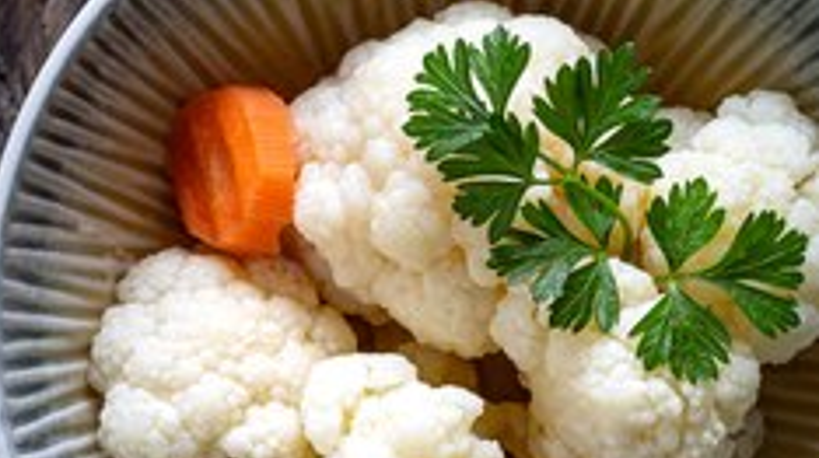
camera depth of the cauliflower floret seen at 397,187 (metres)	0.578
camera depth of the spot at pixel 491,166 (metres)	0.563
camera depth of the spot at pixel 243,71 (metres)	0.614
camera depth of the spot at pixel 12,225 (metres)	0.591
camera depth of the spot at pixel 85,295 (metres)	0.601
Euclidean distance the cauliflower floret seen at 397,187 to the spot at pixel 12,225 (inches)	2.4
